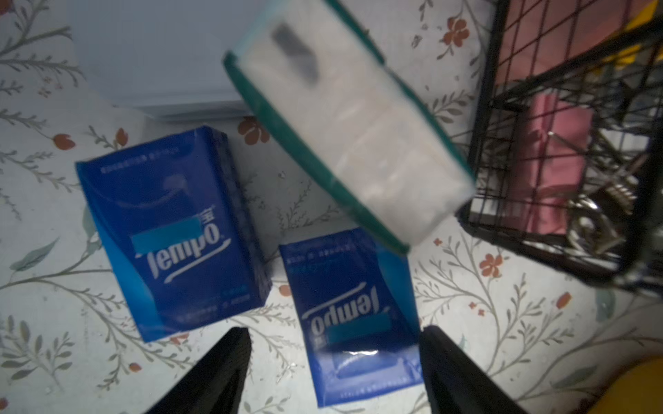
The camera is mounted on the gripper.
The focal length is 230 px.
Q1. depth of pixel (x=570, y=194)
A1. 0.093 meters

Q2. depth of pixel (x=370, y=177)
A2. 0.047 meters

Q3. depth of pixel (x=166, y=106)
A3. 0.090 meters

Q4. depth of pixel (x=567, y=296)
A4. 0.130 meters

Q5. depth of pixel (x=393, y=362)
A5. 0.098 meters

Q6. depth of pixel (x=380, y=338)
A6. 0.097 meters

